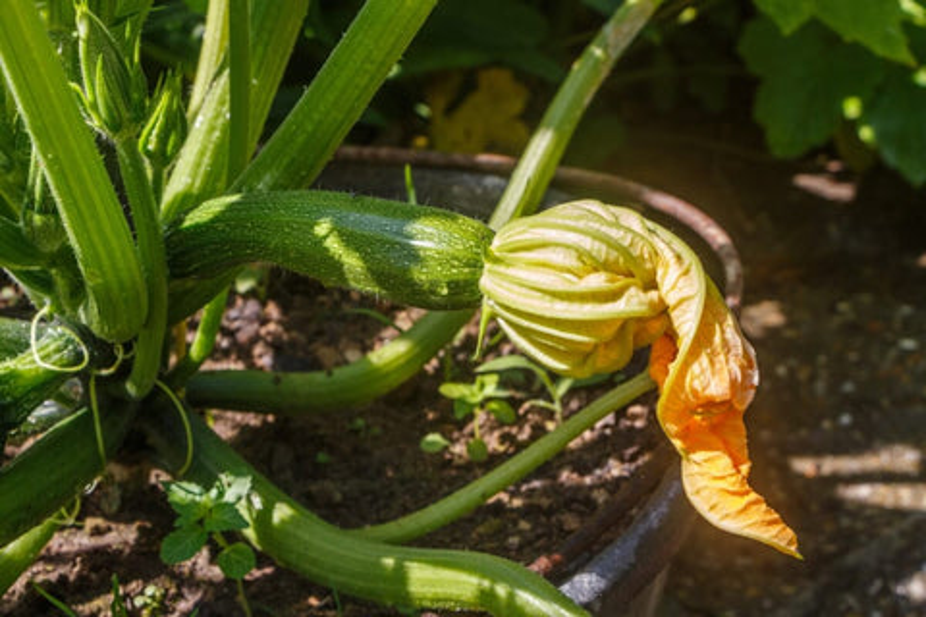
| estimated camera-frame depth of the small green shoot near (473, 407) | 0.86 m |
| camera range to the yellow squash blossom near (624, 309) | 0.65 m |
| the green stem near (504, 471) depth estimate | 0.76 m |
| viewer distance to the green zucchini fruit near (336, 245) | 0.70 m |
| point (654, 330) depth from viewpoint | 0.66 m |
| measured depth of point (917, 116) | 1.15 m |
